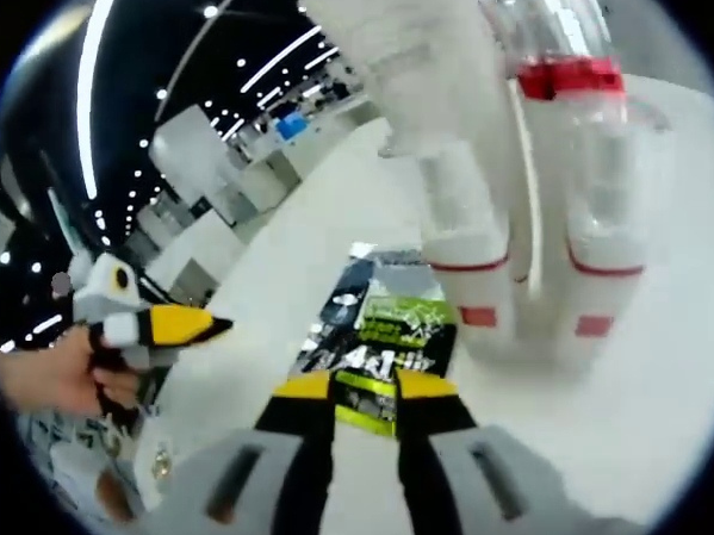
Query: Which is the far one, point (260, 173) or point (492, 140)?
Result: Point (260, 173) is the more distant one.
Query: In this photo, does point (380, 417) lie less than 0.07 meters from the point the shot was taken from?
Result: No
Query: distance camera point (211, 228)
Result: 1.63 meters or so.
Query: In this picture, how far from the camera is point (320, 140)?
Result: Close to 2.30 meters.
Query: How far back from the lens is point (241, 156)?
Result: I'd estimate 3.26 meters.
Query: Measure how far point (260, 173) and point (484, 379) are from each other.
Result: About 3.61 meters apart.
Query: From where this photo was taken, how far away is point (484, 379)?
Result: Estimated at 0.11 meters.
